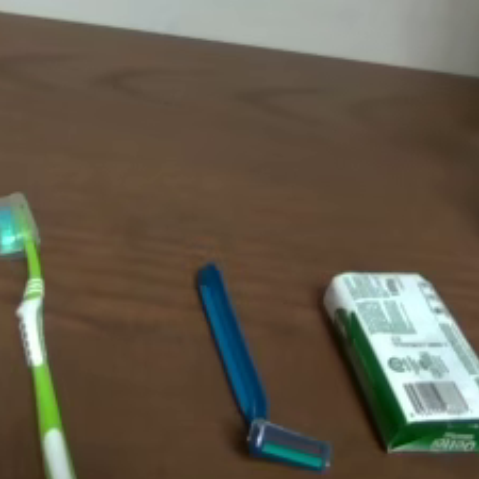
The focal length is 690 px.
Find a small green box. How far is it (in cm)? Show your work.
Position in the image: (439, 407)
Edge pixels: (381, 273), (456, 449)
Size in the image = sqrt((456 - 381)^2 + (449 - 273)^2) = 191 px
True size ≈ 8.6 cm
Distance from the camera = focal length * true size / size in the image = 690 * 8.6 / 191 = 31.1 cm
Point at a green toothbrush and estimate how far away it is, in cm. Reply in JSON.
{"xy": [13, 235], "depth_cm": 34.4}
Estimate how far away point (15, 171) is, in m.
0.408
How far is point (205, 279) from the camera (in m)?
0.351
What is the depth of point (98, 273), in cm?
35.0
